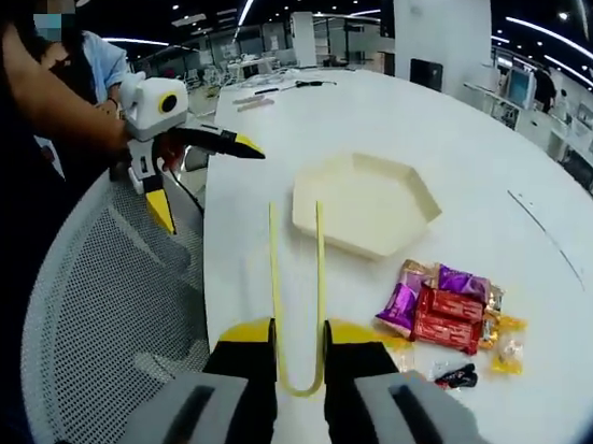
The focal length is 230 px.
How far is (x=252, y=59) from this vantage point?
441.9 centimetres

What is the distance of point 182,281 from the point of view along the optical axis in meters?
0.260

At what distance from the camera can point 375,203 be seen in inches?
12.59

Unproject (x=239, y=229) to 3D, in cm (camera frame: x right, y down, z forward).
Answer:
(-8.1, 1.1, 31.7)

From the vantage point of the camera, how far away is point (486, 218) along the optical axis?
27.7 cm

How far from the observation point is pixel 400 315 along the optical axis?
19.0 centimetres

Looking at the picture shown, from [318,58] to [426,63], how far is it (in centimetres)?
403.1

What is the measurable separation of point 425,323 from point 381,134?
461mm

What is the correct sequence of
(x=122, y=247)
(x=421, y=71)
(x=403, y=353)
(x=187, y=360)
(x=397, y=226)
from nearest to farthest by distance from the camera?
(x=403, y=353) < (x=187, y=360) < (x=122, y=247) < (x=397, y=226) < (x=421, y=71)

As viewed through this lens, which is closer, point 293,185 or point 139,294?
point 139,294

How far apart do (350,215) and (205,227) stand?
21.6 cm

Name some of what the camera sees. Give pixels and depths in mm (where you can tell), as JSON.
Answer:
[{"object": "white mesh chair", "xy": [113, 294]}, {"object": "round white table", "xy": [478, 122], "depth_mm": 611}, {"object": "tray", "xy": [365, 205], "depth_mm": 318}]

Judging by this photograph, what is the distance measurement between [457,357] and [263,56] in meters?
6.345

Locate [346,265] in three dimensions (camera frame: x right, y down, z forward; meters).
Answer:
(0.058, 0.050, 0.258)

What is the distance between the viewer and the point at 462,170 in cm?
37.7

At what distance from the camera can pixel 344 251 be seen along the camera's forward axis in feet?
0.892

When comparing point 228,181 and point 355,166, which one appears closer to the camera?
point 355,166

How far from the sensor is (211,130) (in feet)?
0.896
